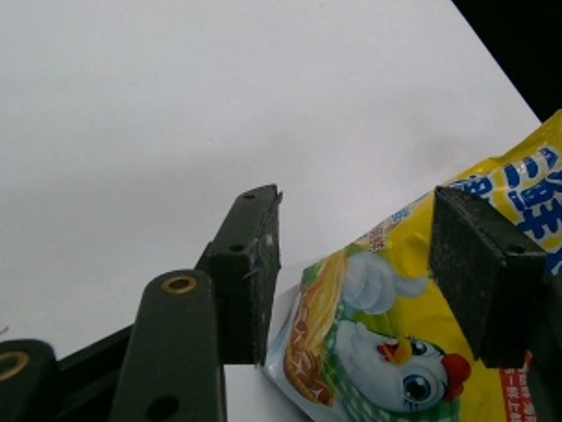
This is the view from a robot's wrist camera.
### quick check: the surface at 198,359 or the surface at 296,347 closer to cam?
surface at 198,359

### Is the surface at 121,291 farther from the camera than the surface at 143,184?
No.

### Does the gap between the lens and the surface at 374,241 exceed 10 inches?
No.

